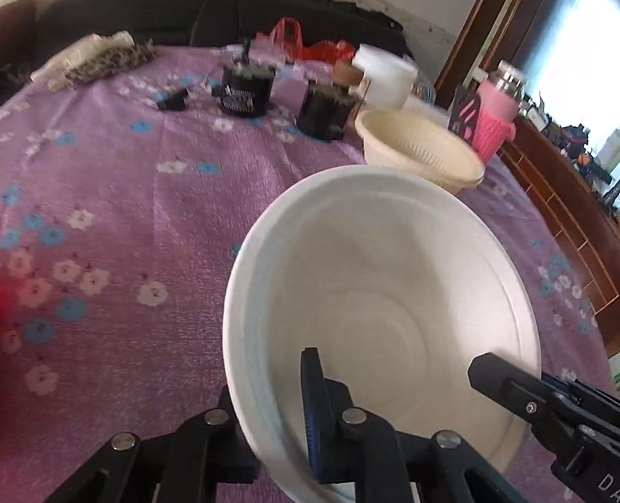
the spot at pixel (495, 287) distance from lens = 5.6 in
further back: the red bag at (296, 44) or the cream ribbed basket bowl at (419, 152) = The red bag
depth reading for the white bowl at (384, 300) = 6.5 in
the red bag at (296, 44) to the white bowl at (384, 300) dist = 40.0 in
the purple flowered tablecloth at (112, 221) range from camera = 7.2 in
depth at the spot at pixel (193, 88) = 13.5 in
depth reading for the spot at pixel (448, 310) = 6.3 in
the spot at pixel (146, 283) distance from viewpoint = 6.5 in
